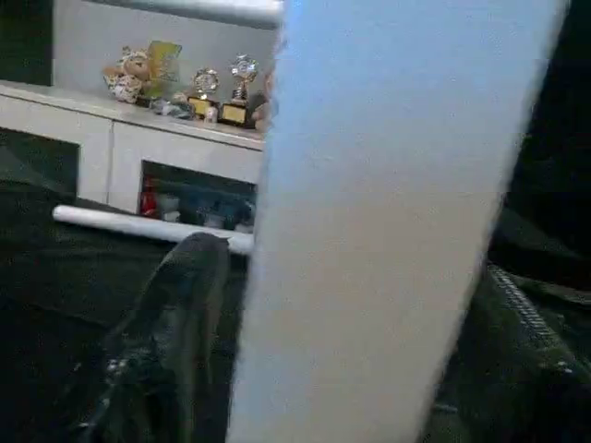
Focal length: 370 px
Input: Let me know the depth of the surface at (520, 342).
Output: 6.4 centimetres
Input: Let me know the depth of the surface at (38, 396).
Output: 22.8 centimetres
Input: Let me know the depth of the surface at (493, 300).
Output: 7.3 centimetres
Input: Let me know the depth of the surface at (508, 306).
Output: 7.1 centimetres
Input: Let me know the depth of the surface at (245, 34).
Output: 80.0 centimetres
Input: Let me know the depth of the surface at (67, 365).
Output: 25.8 centimetres
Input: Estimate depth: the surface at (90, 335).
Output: 29.4 centimetres
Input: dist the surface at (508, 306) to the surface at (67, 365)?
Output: 29.1 centimetres
